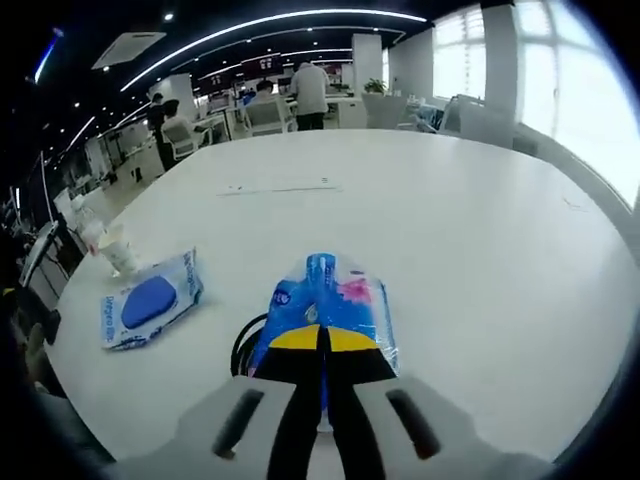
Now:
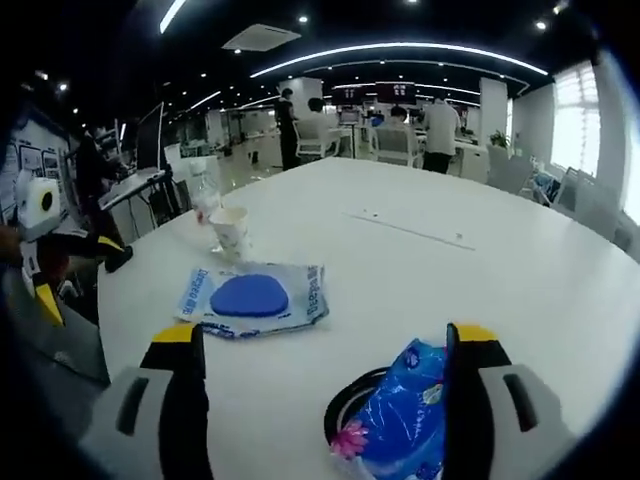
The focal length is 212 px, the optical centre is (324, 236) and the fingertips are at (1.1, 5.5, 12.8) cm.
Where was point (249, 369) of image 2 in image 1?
[164, 363]
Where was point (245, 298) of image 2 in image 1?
[144, 304]
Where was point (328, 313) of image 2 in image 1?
[204, 288]
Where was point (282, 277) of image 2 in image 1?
[166, 273]
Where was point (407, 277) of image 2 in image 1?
[275, 231]
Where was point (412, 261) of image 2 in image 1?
[278, 216]
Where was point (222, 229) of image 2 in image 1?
[109, 251]
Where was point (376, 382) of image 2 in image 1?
[261, 330]
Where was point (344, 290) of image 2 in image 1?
[219, 263]
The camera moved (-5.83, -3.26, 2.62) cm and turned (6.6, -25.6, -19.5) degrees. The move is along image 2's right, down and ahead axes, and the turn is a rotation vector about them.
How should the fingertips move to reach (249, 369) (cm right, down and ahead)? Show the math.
In image 1: (164, 363)
Lens distortion: too large to triangulate
Estimated depth ≈ 18.6 cm
Right of the camera ≈ -8.1 cm
Down from the camera ≈ 14.5 cm
Offset = (right, down, depth) − fingertips = (-8.1, 14.5, 18.6) − (1.1, 5.5, 12.8) = (-9.2, 9.0, 5.8) cm
Between the fingers? no
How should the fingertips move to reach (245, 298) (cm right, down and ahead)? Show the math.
In image 1: (144, 304)
Lens distortion: too large to triangulate
Estimated depth ≈ 26.5 cm
Right of the camera ≈ -10.7 cm
Down from the camera ≈ 8.5 cm
Offset = (right, down, depth) − fingertips = (-10.7, 8.5, 26.5) − (1.1, 5.5, 12.8) = (-11.8, 3.0, 13.7) cm
Between the fingers? no
